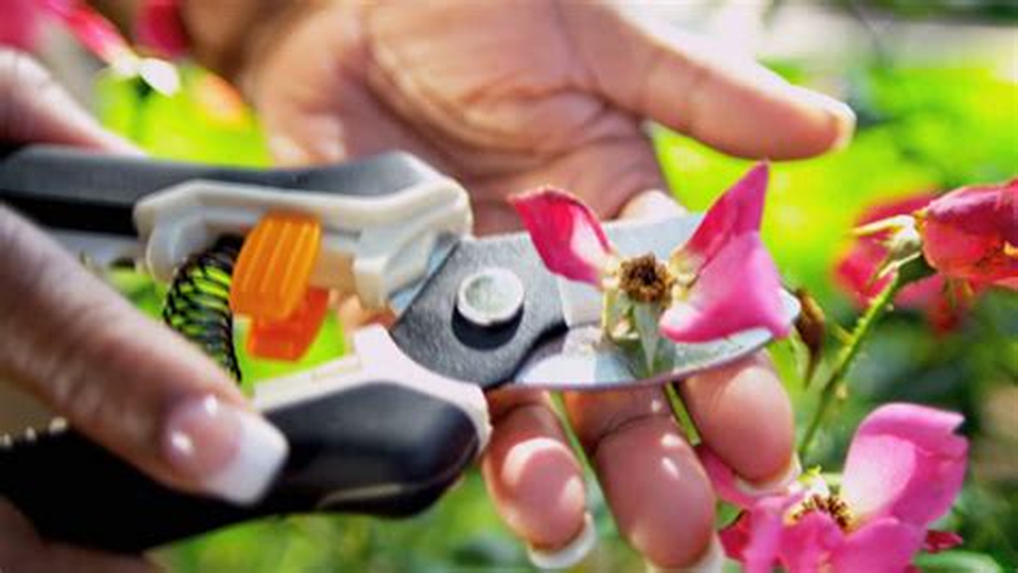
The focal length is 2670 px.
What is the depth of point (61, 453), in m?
0.41
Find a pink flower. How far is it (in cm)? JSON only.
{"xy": [690, 275], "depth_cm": 46.1}
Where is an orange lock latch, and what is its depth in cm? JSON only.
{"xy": [280, 286], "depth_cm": 46.8}
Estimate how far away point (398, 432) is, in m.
0.40
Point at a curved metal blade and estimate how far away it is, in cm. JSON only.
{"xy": [613, 370], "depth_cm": 45.4}
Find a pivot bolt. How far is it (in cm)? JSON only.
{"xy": [490, 297], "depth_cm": 47.8}
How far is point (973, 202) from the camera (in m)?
0.46
